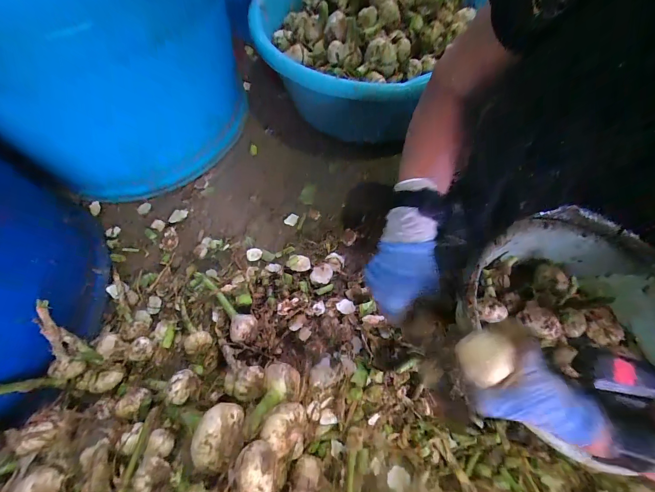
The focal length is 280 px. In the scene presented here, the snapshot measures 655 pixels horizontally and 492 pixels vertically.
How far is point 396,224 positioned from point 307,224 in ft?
1.013

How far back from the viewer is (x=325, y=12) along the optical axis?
599 mm

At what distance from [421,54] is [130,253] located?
0.775 meters

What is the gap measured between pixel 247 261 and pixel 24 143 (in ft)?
1.650

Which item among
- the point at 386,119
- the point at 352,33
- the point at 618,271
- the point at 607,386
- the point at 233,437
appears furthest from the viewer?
the point at 386,119

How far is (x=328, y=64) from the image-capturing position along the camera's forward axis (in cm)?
57.7

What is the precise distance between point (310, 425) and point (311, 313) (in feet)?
0.580

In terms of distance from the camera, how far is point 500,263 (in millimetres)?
531

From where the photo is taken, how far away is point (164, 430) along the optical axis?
38.5 centimetres

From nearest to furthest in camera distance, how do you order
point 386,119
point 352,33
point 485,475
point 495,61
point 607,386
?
point 607,386, point 495,61, point 485,475, point 352,33, point 386,119

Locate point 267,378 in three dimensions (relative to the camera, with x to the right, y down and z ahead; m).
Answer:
(-0.095, 0.206, 0.435)

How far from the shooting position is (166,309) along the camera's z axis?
52.3 centimetres

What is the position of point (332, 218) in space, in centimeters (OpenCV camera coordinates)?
(1.1, -6.3, 64.5)

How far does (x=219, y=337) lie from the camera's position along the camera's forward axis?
0.472 meters

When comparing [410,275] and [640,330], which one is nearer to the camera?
[410,275]

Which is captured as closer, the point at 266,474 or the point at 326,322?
the point at 266,474

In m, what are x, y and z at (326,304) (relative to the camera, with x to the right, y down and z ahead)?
(-0.001, 0.111, 0.534)

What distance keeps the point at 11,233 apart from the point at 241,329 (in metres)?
0.456

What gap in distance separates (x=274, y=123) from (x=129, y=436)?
2.352 feet

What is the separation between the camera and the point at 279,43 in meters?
0.698

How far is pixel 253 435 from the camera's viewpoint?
0.342 metres

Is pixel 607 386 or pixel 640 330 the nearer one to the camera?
pixel 607 386

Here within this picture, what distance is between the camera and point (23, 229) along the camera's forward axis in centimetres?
51.2
